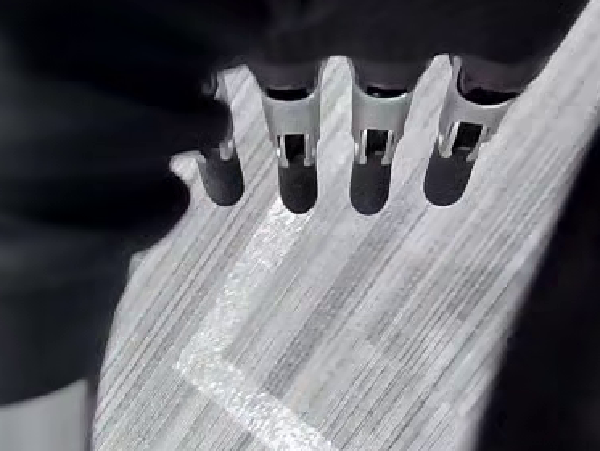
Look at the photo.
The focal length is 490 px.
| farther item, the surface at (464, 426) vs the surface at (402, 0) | The surface at (464, 426). |
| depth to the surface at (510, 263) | 57 cm. |
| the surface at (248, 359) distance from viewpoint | 64 cm. |
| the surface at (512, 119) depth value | 60 cm. |
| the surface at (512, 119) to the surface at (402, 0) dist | 58 cm. |
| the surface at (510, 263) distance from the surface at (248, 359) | 35 cm. |
